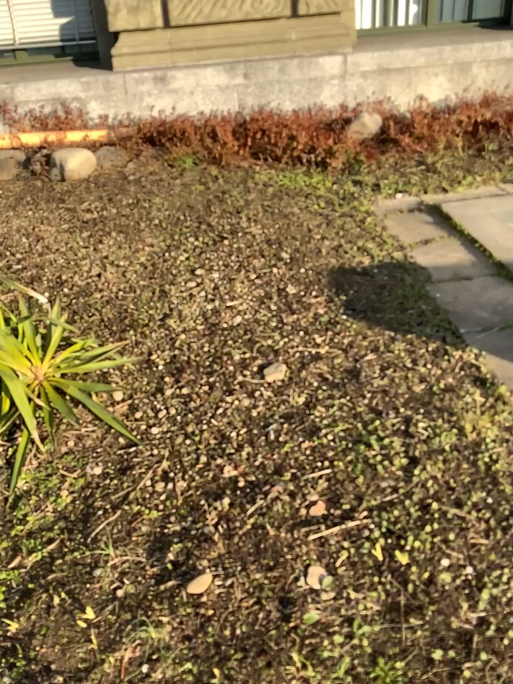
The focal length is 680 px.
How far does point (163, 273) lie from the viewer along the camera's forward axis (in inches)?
128

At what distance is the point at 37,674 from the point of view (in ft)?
4.73

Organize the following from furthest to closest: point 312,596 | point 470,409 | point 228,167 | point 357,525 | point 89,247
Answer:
point 228,167 → point 89,247 → point 470,409 → point 357,525 → point 312,596

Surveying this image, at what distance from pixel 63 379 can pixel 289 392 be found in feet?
2.47

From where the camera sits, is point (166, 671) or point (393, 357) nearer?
point (166, 671)

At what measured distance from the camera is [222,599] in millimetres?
1554

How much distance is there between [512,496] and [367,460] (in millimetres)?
398

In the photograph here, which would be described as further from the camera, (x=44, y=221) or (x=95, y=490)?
(x=44, y=221)

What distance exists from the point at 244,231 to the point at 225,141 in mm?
1551

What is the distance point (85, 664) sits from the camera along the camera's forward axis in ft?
4.76

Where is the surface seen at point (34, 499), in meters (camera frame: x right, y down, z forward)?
(-0.63, 0.45, 1.91)

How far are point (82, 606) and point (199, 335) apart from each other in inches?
51.5

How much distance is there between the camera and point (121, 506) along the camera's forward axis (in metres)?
1.86

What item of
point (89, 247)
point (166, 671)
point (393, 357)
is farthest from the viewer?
point (89, 247)

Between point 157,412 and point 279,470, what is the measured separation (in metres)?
0.51

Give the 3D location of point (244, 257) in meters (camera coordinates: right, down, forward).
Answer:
(-0.06, -0.42, 3.40)

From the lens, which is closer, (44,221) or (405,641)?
(405,641)

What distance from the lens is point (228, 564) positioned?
1.64m

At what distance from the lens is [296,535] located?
172 cm

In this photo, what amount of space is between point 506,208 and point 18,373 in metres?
2.82

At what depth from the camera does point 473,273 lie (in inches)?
124

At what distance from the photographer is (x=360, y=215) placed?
13.0 ft

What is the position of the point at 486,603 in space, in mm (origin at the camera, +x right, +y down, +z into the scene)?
(523, 593, 1541)
